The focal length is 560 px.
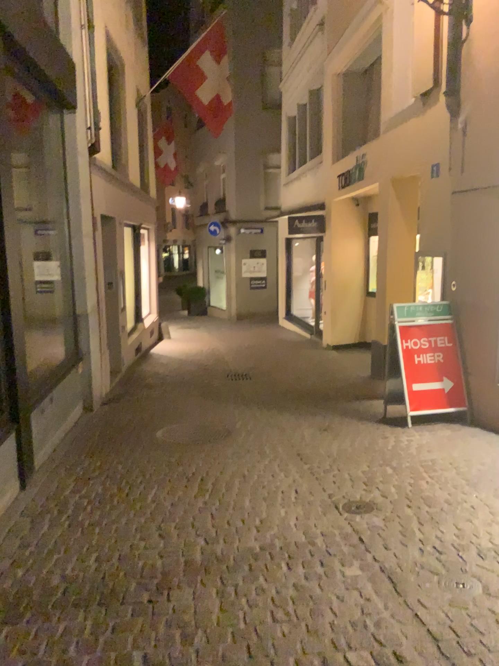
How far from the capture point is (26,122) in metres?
3.99

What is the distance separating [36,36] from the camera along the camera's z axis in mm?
4230

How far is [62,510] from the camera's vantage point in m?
3.55

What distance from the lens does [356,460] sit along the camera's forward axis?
175 inches

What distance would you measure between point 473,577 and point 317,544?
2.66 ft

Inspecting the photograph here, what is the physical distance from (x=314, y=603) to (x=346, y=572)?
0.32 meters

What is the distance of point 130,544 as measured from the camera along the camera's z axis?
3094 millimetres

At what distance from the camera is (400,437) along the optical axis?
4.95 metres

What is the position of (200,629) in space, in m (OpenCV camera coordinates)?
(-0.20, 1.28, 2.35)

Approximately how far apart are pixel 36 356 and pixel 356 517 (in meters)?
2.90

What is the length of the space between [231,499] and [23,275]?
2.11m

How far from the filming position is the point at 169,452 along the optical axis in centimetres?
468

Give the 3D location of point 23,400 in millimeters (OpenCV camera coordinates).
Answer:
(-1528, 509, 3775)

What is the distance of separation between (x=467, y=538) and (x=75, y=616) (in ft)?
6.84

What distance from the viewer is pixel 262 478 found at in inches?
162

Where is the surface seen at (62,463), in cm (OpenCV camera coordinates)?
(-146, 107, 435)

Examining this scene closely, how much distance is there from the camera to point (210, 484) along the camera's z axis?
13.1 feet
